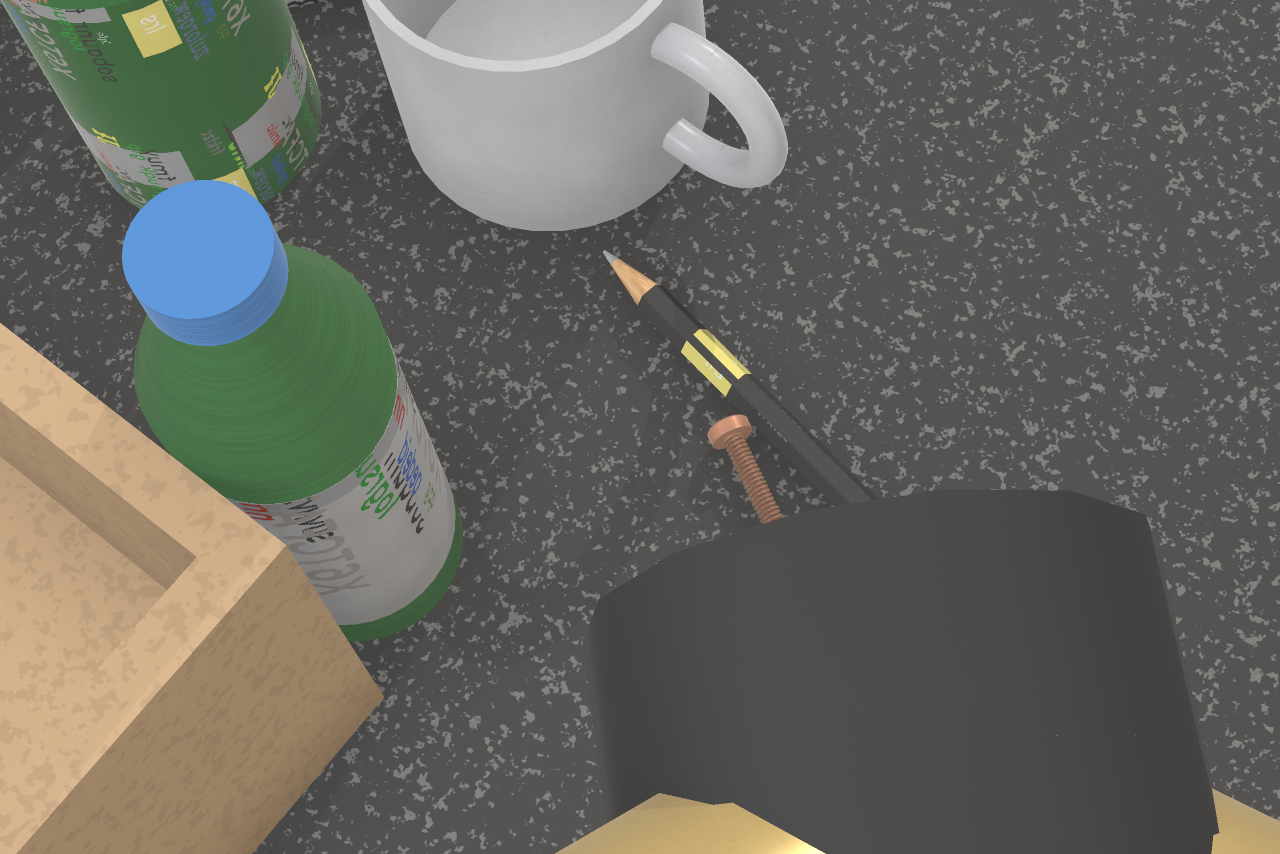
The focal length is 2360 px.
(1) depth of the pencil at pixel (742, 388)
Tell me briefly.
Solution: Maybe 62 centimetres.
(2) depth of the bottle at pixel (290, 403)
Tell me briefly.
Solution: Maybe 49 centimetres.
(3) depth of the mug at pixel (569, 106)
Tell me briefly.
Solution: Maybe 59 centimetres.
(4) depth of pixel (71, 443)
Tell me briefly.
Solution: Maybe 51 centimetres.
(5) depth of the bolt at pixel (744, 463)
Tell me briefly.
Solution: Maybe 61 centimetres.
(6) depth of pixel (674, 214)
Tell me briefly.
Solution: Maybe 65 centimetres.
(7) From the camera, how far is pixel (88, 662)? Answer in a sentence.
Solution: It's 61 centimetres away.
